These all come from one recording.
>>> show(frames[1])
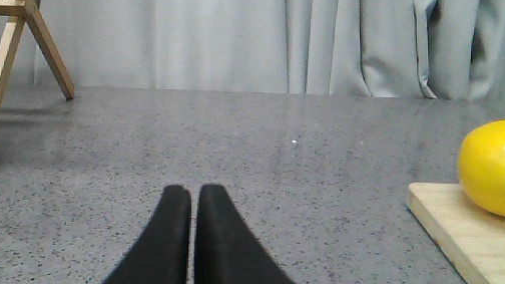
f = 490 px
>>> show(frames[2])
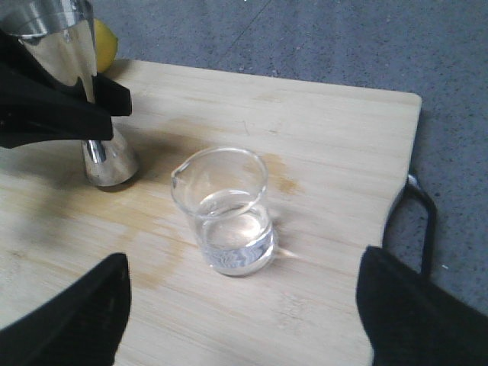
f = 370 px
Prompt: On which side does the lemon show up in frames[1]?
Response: right

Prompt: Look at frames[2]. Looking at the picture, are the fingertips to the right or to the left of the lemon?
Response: right

